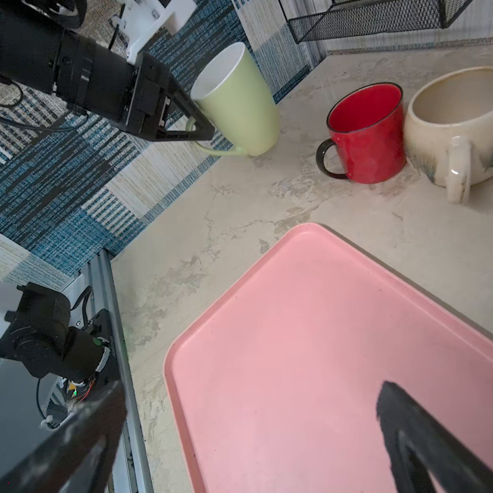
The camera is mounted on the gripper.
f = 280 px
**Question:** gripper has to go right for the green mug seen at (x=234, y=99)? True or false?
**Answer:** False

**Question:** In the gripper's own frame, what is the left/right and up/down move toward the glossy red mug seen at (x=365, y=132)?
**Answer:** 0.133 m to the right and 0.050 m up

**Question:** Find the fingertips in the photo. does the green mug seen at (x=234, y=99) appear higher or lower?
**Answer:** Higher

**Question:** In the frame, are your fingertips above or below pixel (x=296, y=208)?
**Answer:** Below

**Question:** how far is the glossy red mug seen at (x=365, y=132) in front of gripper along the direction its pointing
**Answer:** 0.272 m

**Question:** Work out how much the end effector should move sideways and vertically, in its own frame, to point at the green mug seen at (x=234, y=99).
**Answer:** 0.015 m to the left and 0.082 m up

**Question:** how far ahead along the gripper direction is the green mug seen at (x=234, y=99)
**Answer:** 0.280 m

